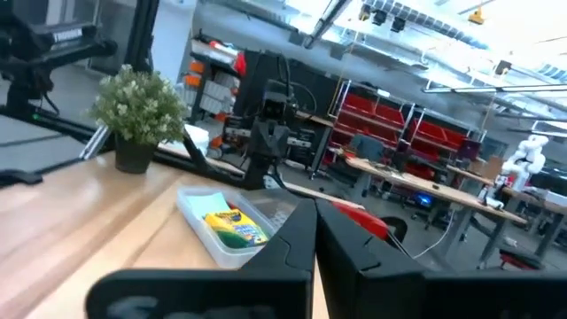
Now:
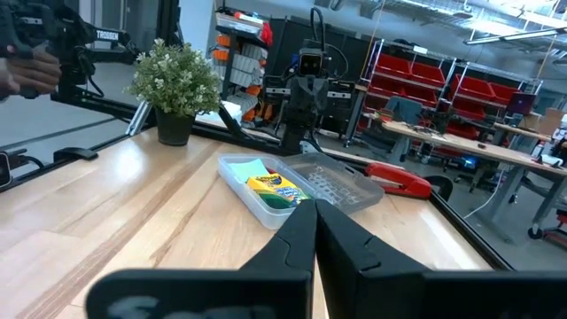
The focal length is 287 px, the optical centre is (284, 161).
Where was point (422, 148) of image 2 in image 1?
[382, 184]
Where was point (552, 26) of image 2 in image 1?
[492, 84]
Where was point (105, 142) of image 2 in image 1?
[54, 165]
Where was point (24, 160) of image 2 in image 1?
out of view
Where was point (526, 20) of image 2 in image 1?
[472, 77]
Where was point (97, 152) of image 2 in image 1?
[43, 177]
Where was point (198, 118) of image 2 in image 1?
[161, 144]
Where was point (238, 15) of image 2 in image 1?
[214, 44]
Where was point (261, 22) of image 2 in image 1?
[236, 53]
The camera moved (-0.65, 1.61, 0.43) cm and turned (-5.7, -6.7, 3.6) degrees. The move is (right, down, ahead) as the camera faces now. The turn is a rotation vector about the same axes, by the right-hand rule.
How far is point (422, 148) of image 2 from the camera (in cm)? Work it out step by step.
In image 1: (382, 184)
Lens distortion: small
With the camera's turn undone = (382, 184) rotated by (5.7, 6.7, -3.6) degrees = (421, 148)
Disparity in x = 421 - 422 = -1 px, too small to triangulate
Estimated depth: about 457.2 cm
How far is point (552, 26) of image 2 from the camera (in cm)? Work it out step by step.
In image 1: (492, 84)
Lens distortion: small
With the camera's turn undone = (492, 84) rotated by (5.7, 6.7, -3.6) degrees = (550, 27)
Disparity in x = 550 - 552 = -2 px, too small to triangulate
Estimated depth: about 406.2 cm
